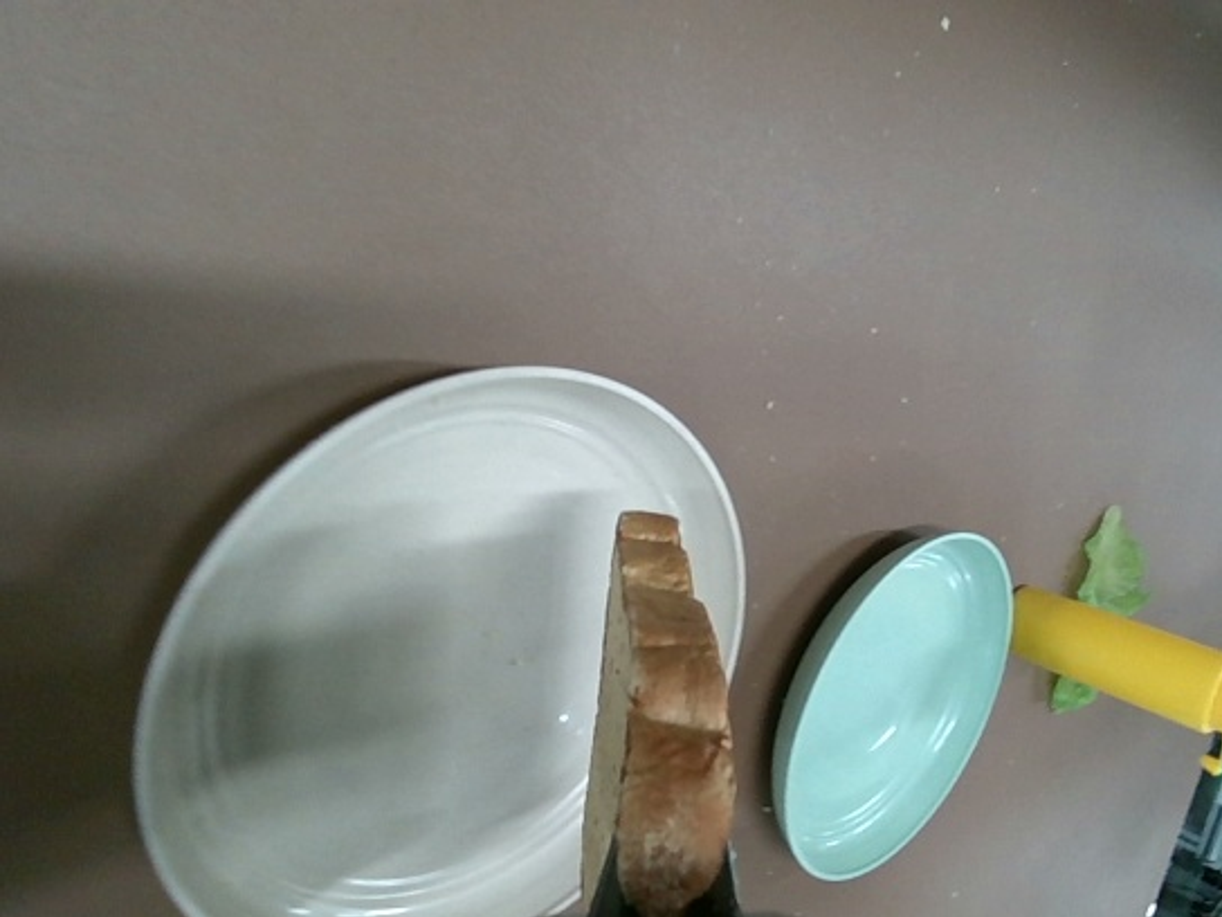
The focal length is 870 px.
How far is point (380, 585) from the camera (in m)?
0.25
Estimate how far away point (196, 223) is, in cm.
19.6
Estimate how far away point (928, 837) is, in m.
0.60
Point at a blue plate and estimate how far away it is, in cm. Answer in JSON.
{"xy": [901, 668], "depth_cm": 48.9}
